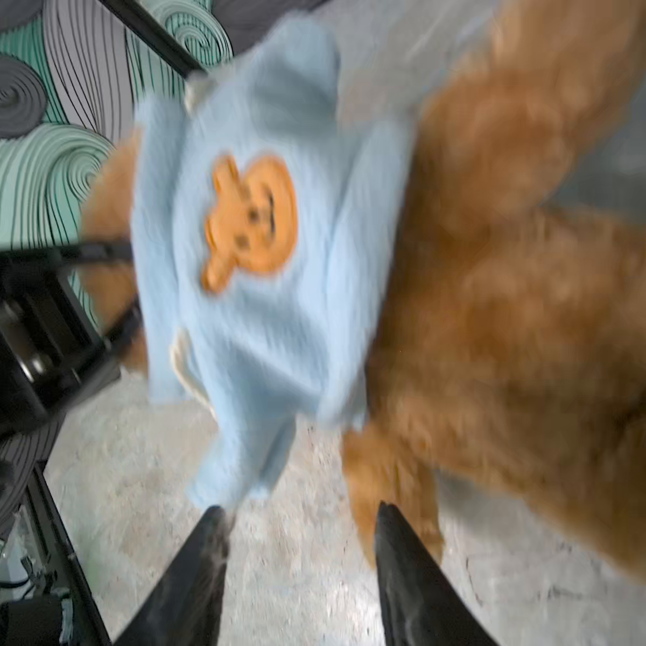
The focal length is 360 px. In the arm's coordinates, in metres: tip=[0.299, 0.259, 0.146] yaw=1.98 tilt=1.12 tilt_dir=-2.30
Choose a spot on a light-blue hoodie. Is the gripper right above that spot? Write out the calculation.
Light-blue hoodie: pixel (259, 330)
Going straight down, the gripper lands at: (467, 524)
Error right in the image ~ -0.004 m
Error up in the image ~ 0.050 m
Image right, in the arm's axes = (cos(yaw), sin(yaw)) = (cos(1.98), sin(1.98)) = (-0.398, 0.917)
Image up, in the arm's axes = (-sin(yaw), cos(yaw)) = (-0.917, -0.398)
Move = error right * image right + error up * image up = -0.004 * (-0.398, 0.917) + 0.050 * (-0.917, -0.398) = (-0.044, -0.024) m
New position = tip + move = (0.299, 0.259) + (-0.044, -0.024) = (0.255, 0.235) m
Length of the move = sqrt((-0.044)**2 + (-0.024)**2) = 0.050 m
Lined up (within 0.02 m)? 0.050 >= 0.02, so no
